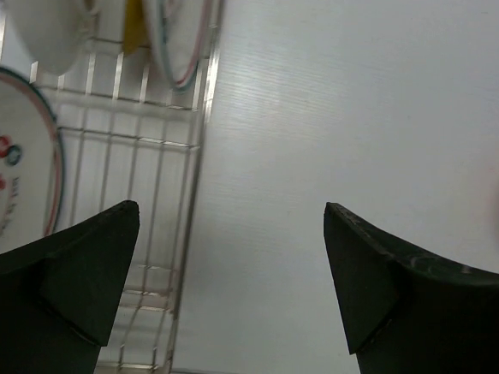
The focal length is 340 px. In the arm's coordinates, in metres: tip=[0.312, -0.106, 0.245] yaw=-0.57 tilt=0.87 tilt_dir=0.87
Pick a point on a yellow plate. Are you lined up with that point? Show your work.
Yellow plate: at (133, 6)
Going straight down, the gripper lands at: (206, 180)
Error right in the picture ≈ -0.054 m
Error up in the picture ≈ 0.125 m
Picture right, in the arm's axes = (cos(yaw), sin(yaw)) = (cos(-0.57), sin(-0.57)) = (0.842, -0.540)
Picture up, in the arm's axes = (-sin(yaw), cos(yaw)) = (0.540, 0.842)
Move = error right · picture right + error up · picture up = -0.054 · (0.842, -0.540) + 0.125 · (0.540, 0.842) = (0.022, 0.134) m
New position = tip + move = (0.312, -0.106) + (0.022, 0.134) = (0.334, 0.028) m
Length of the move = √(0.022² + 0.134²) = 0.136 m
Lined up (within 0.02 m)? 0.136 ≥ 0.02, so no
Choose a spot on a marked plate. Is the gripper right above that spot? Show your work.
Marked plate: at (8, 177)
Going straight down, the gripper lands at: (206, 180)
Error right in the picture ≈ -0.170 m
Error up in the picture ≈ 0.007 m
Picture right, in the arm's axes = (cos(yaw), sin(yaw)) = (cos(-0.57), sin(-0.57)) = (0.842, -0.540)
Picture up, in the arm's axes = (-sin(yaw), cos(yaw)) = (0.540, 0.842)
Move = error right · picture right + error up · picture up = -0.170 · (0.842, -0.540) + 0.007 · (0.540, 0.842) = (-0.139, 0.098) m
New position = tip + move = (0.312, -0.106) + (-0.139, 0.098) = (0.173, -0.008) m
Length of the move = √((-0.139)² + 0.098²) = 0.170 m
Lined up (within 0.02 m)? 0.170 ≥ 0.02, so no
